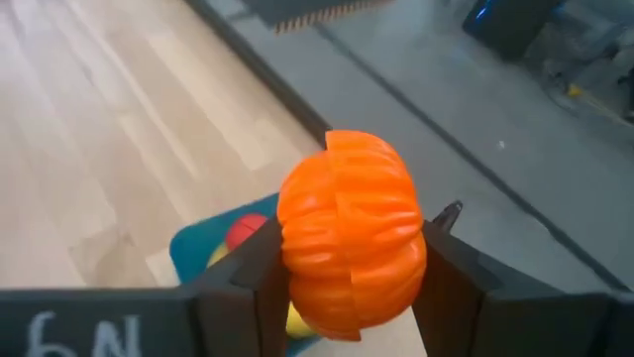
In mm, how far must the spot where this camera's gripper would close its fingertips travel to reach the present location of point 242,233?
178

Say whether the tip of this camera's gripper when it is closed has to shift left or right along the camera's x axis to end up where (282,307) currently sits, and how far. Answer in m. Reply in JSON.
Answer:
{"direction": "left", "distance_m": 0.019}

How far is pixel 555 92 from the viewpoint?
2370mm

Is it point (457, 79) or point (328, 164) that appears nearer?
point (328, 164)

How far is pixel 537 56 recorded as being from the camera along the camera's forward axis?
2.686 meters

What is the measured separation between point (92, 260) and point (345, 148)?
1.000 ft

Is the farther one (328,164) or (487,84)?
(487,84)

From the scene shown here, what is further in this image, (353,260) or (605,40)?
(605,40)

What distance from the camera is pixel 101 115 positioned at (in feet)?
1.271

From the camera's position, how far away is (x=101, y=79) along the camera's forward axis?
41.5 centimetres

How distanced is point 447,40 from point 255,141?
2.587 meters

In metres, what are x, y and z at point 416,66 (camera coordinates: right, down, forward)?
(0.682, -0.744, 2.180)

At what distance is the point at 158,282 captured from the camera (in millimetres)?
294

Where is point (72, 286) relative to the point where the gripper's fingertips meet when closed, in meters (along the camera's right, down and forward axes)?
(-0.223, 0.077, 0.169)

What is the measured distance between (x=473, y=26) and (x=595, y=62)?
1215mm

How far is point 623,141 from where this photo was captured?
7.039 ft

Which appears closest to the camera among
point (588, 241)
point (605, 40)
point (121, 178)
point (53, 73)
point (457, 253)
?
point (457, 253)

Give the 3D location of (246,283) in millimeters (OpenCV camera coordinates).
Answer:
(-13, 20, 61)

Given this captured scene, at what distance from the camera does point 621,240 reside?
5.178 feet

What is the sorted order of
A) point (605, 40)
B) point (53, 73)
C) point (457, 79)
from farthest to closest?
1. point (605, 40)
2. point (457, 79)
3. point (53, 73)

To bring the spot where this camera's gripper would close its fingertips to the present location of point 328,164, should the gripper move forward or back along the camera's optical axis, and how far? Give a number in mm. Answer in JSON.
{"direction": "back", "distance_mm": 19}

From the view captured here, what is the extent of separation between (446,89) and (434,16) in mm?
996

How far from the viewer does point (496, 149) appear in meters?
1.832

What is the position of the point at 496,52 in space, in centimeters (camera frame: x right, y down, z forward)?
(143.8, -99.0, 254.1)

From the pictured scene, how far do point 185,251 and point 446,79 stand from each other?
7.413 ft

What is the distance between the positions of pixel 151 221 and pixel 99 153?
111 mm

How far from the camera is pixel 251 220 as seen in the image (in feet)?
0.903
